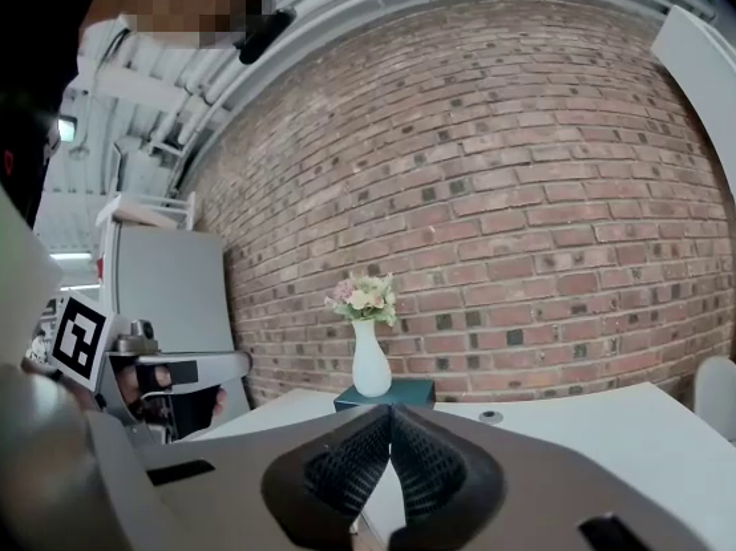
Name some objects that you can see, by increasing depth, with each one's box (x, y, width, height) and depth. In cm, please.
flower bouquet: [325, 275, 71, 52], 44.7 cm
white vase: [352, 320, 40, 78], 49.9 cm
dark teal box: [335, 378, 101, 34], 50.2 cm

